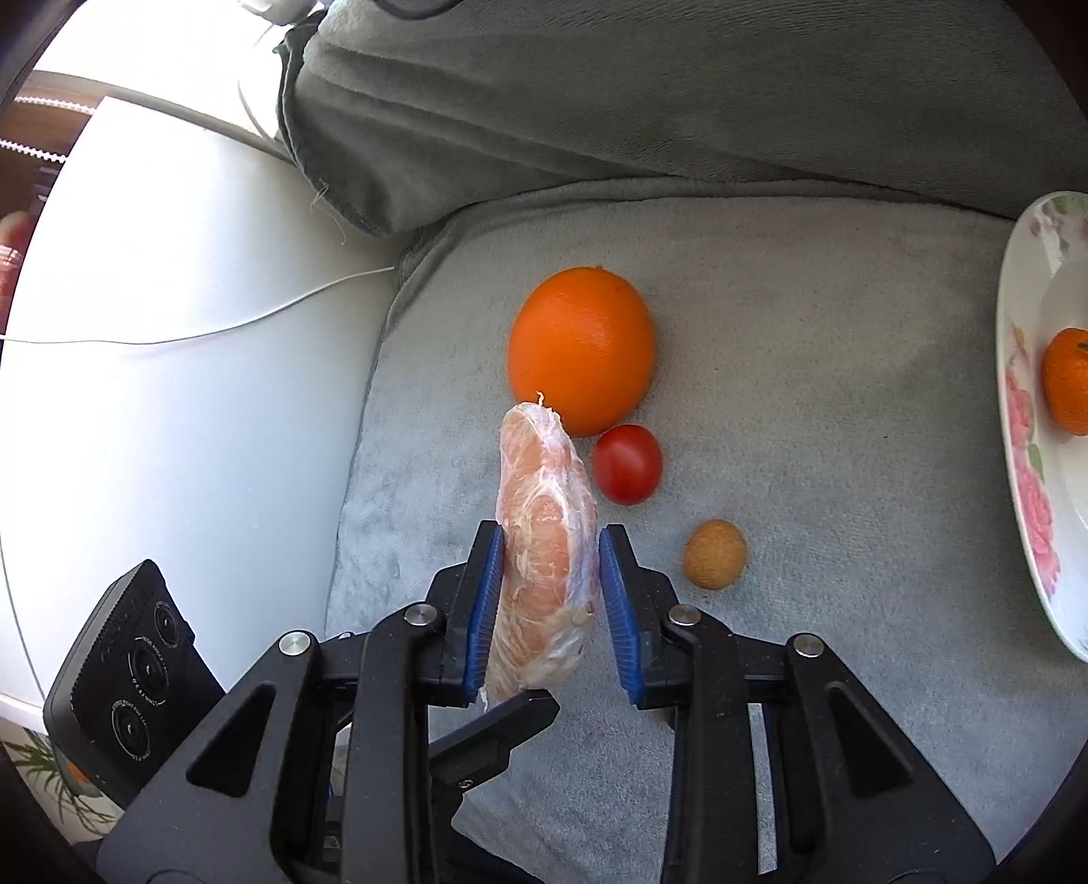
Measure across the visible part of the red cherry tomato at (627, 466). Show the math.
Physical size ≈ 3.3 cm
Opposite edges: (627, 424), (627, 505)
Apparent size = 505 - 424 = 81 px
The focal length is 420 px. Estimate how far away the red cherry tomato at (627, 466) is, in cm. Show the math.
Distance = focal length × physical size / apparent size = 420 × 3.3 / 81 = 17.1 cm
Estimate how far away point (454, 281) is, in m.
0.306
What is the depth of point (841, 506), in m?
0.124
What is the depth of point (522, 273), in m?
0.259
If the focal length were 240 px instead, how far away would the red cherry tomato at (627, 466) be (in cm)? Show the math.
Distance = focal length × physical size / apparent size = 240 × 3.3 / 81 = 9.8 cm
